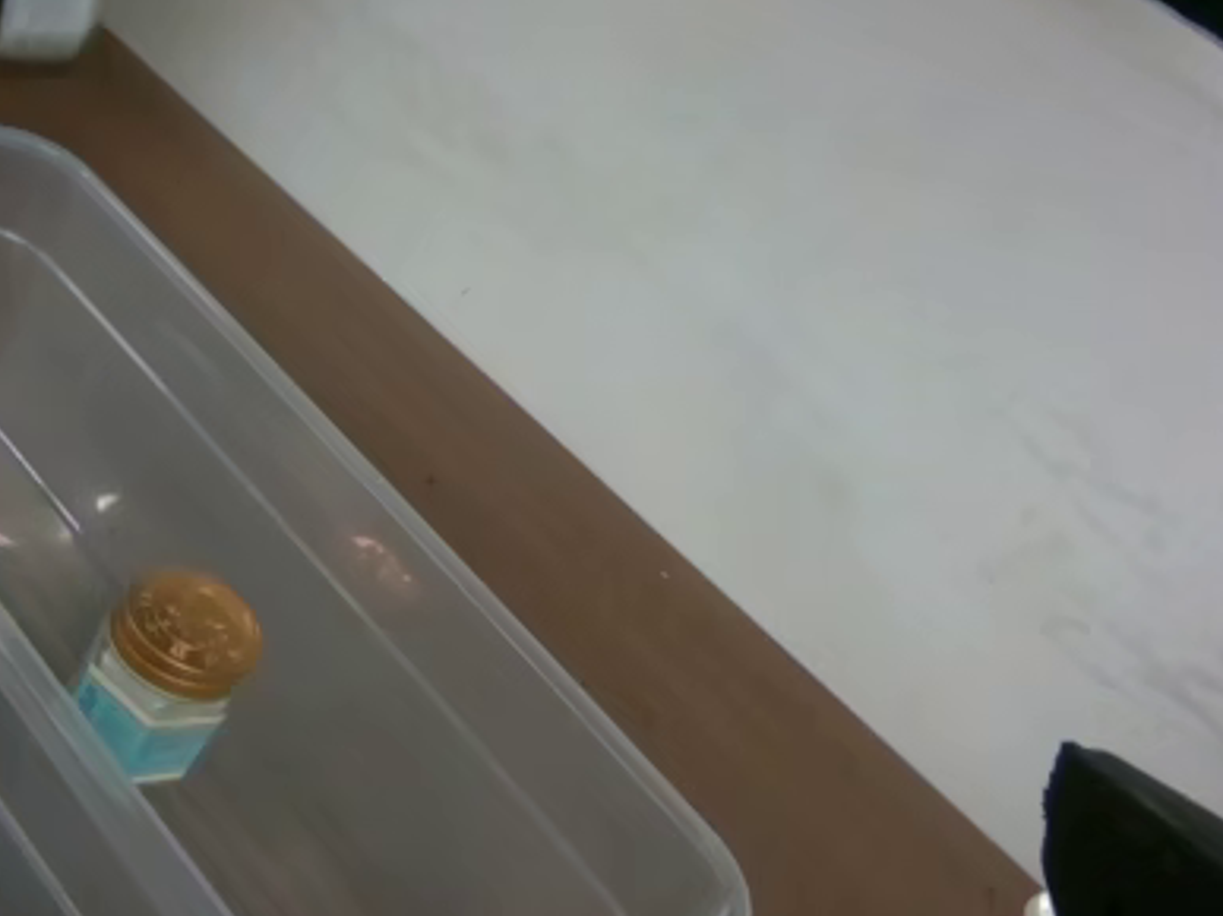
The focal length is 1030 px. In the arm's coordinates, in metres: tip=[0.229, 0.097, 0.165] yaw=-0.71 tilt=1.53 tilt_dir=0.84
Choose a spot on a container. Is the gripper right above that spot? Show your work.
Container: at (425, 851)
Going straight down, the gripper lands: below the picture
Offset right in the picture ≈ 0.079 m
Offset up in the picture ≈ 0.142 m
Picture right, in the arm's axes = (cos(yaw), sin(yaw)) = (cos(-0.71), sin(-0.71)) = (0.758, -0.652)
Picture up, in the arm's axes = (-sin(yaw), cos(yaw)) = (0.652, 0.758)
Move = offset right × picture right + offset up × picture up = 0.079 × (0.758, -0.652) + 0.142 × (0.652, 0.758) = (0.152, 0.056) m
New position = tip + move = (0.229, 0.097) + (0.152, 0.056) = (0.381, 0.153) m
Distance to move = √(0.152² + 0.056²) = 0.162 m
Lined up (within 0.02 m)? 0.162 ≥ 0.02, so no
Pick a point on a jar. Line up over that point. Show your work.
Jar: at (178, 639)
Going straight down, the gripper lands: below the picture
Offset right in the picture ≈ -0.014 m
Offset up in the picture ≈ 0.149 m
Picture right, in the arm's axes = (cos(yaw), sin(yaw)) = (cos(-0.71), sin(-0.71)) = (0.758, -0.652)
Picture up, in the arm's axes = (-sin(yaw), cos(yaw)) = (0.652, 0.758)
Move = offset right × picture right + offset up × picture up = -0.014 × (0.758, -0.652) + 0.149 × (0.652, 0.758) = (0.087, 0.122) m
New position = tip + move = (0.229, 0.097) + (0.087, 0.122) = (0.316, 0.219) m
Distance to move = √(0.087² + 0.122²) = 0.150 m
Lined up already (within 0.02 m)? 0.150 ≥ 0.02, so no
